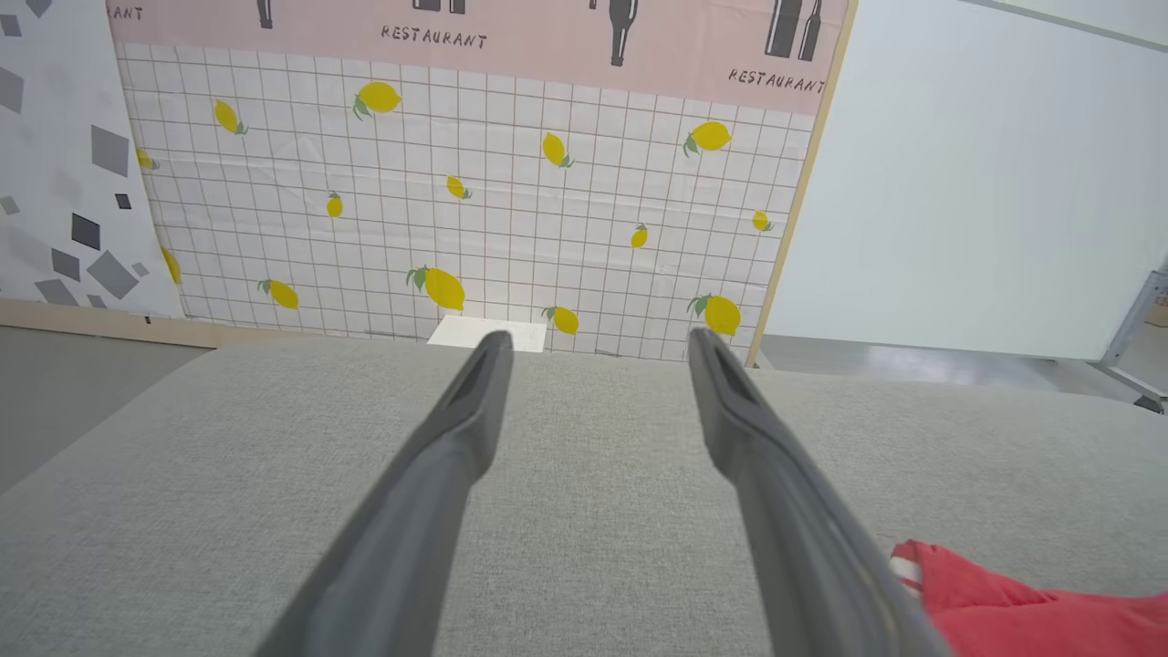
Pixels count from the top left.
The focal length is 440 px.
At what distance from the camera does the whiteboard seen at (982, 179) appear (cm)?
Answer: Approximately 102.7 cm
